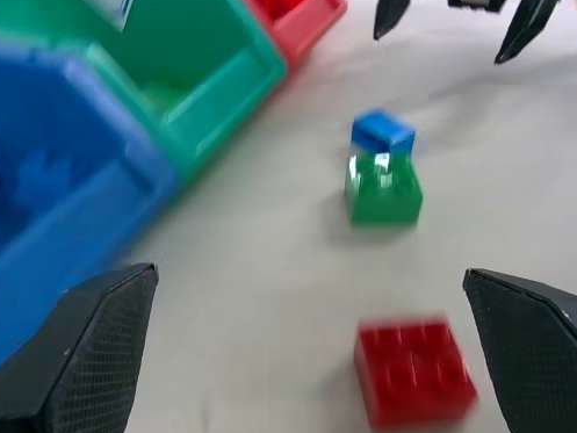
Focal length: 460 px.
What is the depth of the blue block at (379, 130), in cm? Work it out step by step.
Physical size ~ 3.5 cm
Endpoints: (352, 130), (415, 132)
Apparent size = sqrt((415 - 352)**2 + (132 - 130)**2) = 63 px
Distance from the camera = focal length * physical size / apparent size = 460 * 3.5 / 63 = 25.6 cm
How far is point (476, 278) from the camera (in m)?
0.100
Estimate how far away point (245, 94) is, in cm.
25.1
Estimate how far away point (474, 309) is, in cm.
10.1
